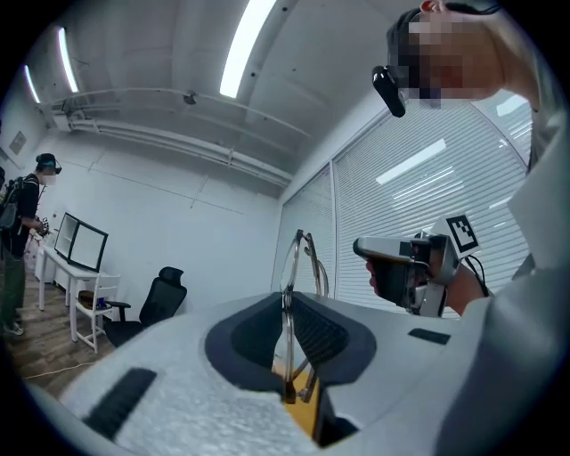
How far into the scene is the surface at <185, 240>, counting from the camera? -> Roughly 163.9 cm from the viewpoint.
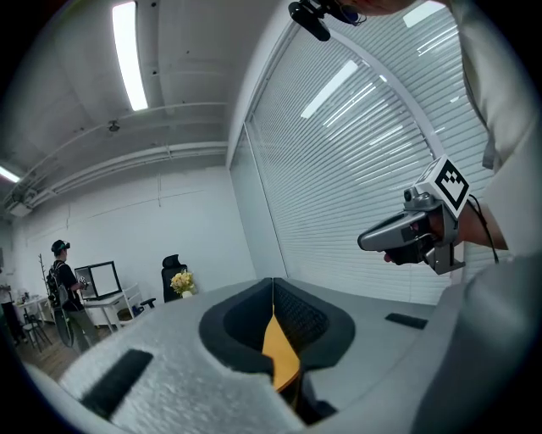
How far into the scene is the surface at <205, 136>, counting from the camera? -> Roughly 225.5 cm from the viewpoint.
